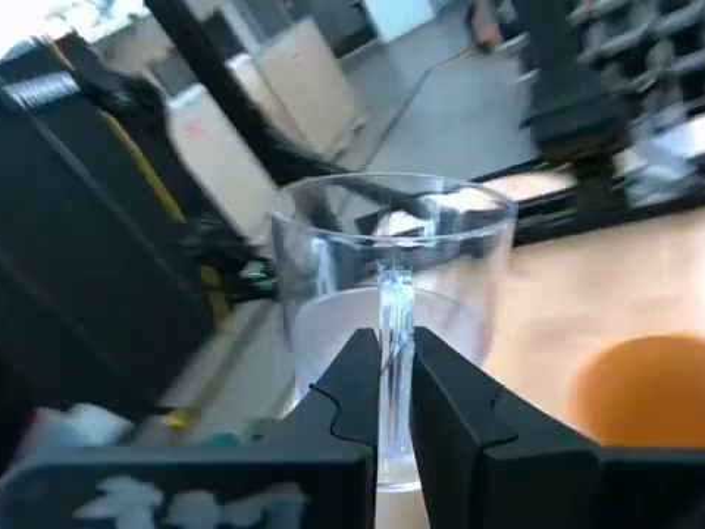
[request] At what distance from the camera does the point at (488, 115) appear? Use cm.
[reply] ~309.4 centimetres
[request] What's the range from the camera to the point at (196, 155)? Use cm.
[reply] ~320.6 centimetres
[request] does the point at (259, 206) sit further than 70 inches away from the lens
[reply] Yep
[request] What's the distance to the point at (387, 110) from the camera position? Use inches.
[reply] ~173.8 inches
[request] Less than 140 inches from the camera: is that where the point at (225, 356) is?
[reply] Yep
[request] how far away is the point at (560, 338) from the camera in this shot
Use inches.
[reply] ~17.7 inches
